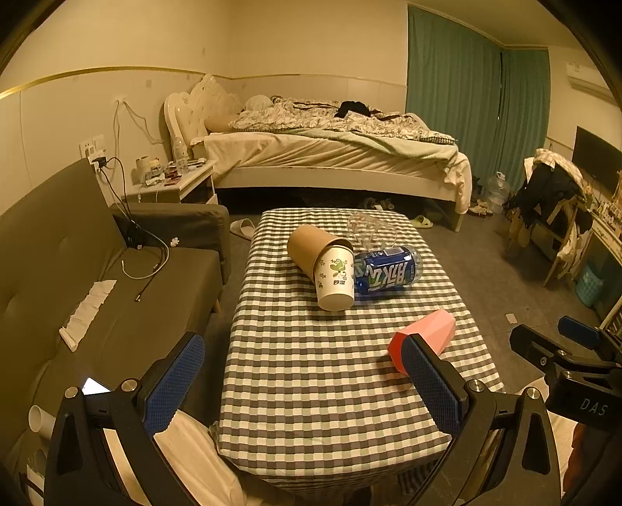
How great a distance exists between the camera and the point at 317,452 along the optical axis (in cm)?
20.0

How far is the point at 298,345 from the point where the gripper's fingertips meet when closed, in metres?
0.196

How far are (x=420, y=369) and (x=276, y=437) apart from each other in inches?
8.15

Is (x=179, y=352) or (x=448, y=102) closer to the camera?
(x=179, y=352)

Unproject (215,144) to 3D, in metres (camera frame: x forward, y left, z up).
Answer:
(1.336, 0.560, 0.791)

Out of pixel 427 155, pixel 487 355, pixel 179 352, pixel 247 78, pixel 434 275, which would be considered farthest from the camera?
pixel 247 78

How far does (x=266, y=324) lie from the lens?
34.0cm

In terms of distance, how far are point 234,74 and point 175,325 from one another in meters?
2.890

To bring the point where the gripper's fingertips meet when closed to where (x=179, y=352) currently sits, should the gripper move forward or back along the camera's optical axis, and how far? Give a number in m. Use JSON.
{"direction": "back", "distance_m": 0.044}

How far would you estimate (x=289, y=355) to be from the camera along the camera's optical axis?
30.0 cm

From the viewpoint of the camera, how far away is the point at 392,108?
2.288 metres

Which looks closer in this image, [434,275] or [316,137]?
[434,275]

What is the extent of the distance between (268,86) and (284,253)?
2.723 m

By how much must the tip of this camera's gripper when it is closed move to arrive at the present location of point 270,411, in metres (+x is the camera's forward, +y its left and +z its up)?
(0.108, 0.036, -0.132)

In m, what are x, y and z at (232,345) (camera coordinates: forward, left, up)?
(0.308, 0.096, -0.108)

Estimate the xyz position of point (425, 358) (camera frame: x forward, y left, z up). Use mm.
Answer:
(84, -51, -38)

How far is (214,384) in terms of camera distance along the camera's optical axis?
2.367 ft

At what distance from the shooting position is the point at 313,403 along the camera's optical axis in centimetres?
24.9

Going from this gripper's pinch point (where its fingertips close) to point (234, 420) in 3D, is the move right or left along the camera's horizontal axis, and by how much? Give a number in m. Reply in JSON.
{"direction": "left", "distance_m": 0.078}

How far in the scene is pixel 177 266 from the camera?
29.85 inches

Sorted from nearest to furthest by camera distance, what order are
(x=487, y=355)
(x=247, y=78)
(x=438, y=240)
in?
(x=487, y=355)
(x=438, y=240)
(x=247, y=78)

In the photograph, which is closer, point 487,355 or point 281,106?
point 487,355

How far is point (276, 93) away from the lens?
2.258 metres

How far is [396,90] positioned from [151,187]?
279.8 centimetres

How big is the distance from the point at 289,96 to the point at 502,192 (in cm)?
264.9

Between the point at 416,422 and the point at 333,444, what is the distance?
0.340ft

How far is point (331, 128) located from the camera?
1.352 metres
